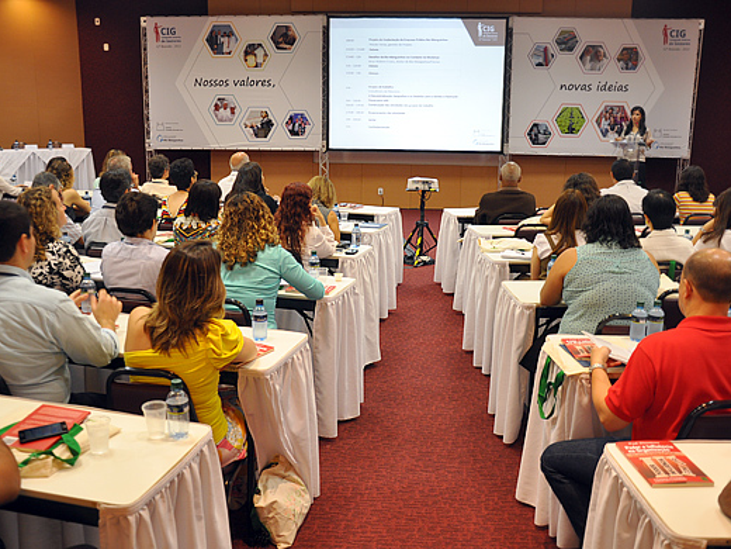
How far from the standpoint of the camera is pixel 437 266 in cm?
741

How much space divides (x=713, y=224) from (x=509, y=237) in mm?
1709

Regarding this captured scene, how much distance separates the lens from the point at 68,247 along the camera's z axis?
3528mm

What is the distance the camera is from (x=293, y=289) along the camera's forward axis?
385 centimetres

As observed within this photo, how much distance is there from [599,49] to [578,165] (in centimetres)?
187

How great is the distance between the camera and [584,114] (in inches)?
422

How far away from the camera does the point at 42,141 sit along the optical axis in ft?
39.4

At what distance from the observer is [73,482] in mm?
1819

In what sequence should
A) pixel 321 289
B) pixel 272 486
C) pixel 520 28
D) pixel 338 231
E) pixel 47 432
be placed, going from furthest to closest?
pixel 520 28 > pixel 338 231 > pixel 321 289 > pixel 272 486 > pixel 47 432

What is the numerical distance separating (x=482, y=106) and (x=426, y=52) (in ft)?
4.10

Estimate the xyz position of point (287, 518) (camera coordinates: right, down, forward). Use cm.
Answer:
(-33, 103, 281)

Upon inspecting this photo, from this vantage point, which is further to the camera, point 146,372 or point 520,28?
point 520,28

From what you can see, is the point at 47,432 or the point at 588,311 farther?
the point at 588,311

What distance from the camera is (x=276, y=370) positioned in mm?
2716

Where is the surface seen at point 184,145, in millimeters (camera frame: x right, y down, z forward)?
(-3087, -2198, 11381)

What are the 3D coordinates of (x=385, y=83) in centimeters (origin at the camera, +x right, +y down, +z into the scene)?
(33, -312, 1093)

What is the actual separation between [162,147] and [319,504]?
9.42 metres

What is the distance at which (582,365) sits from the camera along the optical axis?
269 cm

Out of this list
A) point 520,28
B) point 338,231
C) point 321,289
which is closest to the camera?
point 321,289

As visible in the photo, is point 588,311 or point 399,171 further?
point 399,171

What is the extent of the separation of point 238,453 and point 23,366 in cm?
88

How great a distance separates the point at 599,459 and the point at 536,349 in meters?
1.24

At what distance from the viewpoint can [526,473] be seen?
312 centimetres
